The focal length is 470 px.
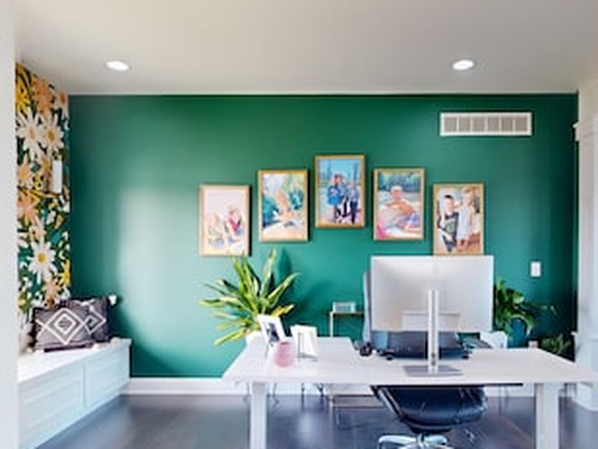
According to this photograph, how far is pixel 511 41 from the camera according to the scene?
3.39 metres

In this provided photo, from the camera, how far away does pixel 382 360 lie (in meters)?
2.47

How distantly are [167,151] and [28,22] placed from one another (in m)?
1.55

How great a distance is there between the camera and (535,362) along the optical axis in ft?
7.80

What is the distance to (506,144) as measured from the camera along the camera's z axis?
14.5 feet

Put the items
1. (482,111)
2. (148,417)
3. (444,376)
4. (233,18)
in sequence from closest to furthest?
(444,376) → (233,18) → (148,417) → (482,111)

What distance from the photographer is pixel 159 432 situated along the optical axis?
3.40 metres

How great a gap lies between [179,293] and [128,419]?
122 centimetres

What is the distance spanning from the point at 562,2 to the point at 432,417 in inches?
100

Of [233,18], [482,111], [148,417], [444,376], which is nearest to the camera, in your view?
[444,376]

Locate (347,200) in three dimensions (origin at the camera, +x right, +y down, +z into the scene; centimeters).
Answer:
(47, -20, 444)

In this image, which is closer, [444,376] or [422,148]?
[444,376]

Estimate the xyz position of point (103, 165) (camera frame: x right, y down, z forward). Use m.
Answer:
(-1.83, -0.53, 4.60)

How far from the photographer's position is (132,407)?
401 centimetres

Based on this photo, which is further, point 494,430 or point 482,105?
point 482,105

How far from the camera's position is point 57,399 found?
133 inches

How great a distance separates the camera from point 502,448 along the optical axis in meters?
3.03

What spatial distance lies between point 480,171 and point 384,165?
0.92 m

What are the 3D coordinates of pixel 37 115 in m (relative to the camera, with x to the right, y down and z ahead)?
(-2.19, -0.90, 4.18)

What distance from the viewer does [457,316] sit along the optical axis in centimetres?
234

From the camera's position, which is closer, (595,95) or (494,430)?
(494,430)

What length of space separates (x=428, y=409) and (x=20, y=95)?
12.6ft

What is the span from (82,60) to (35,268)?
174 centimetres
